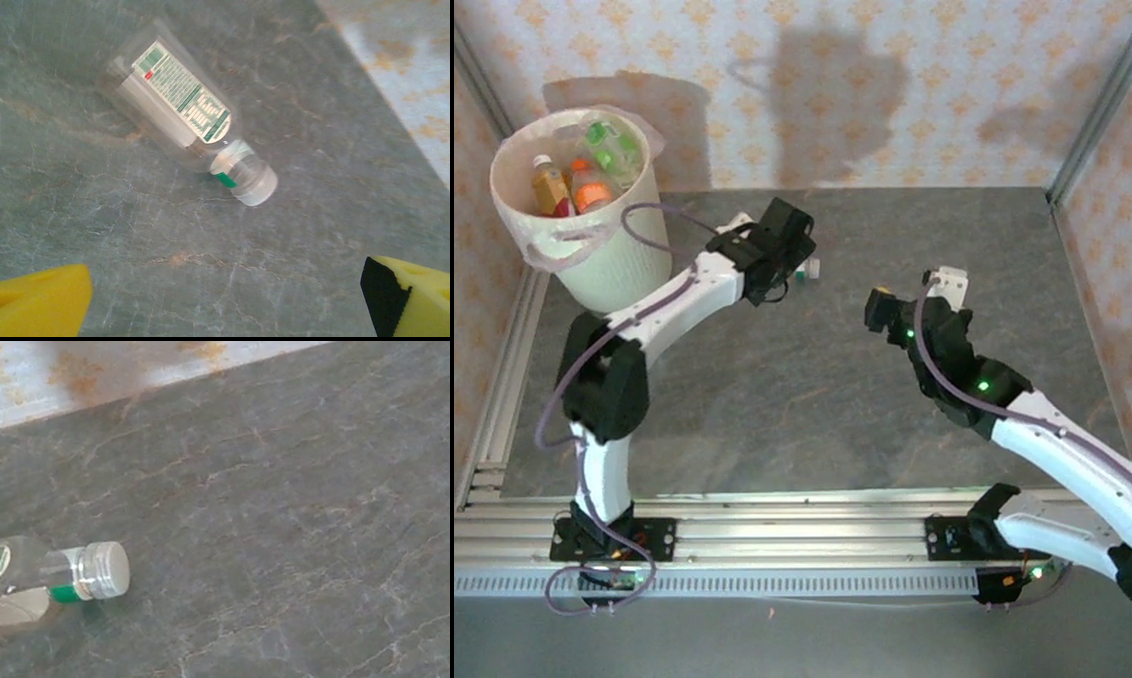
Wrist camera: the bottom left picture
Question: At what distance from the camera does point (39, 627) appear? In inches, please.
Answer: About 16.8 inches.

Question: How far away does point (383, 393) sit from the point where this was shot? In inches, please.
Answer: I'd say 19.5 inches.

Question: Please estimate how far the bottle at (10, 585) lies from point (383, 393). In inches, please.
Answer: That's roughly 13.6 inches.

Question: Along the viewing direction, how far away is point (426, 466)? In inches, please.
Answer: Somewhere near 16.8 inches.

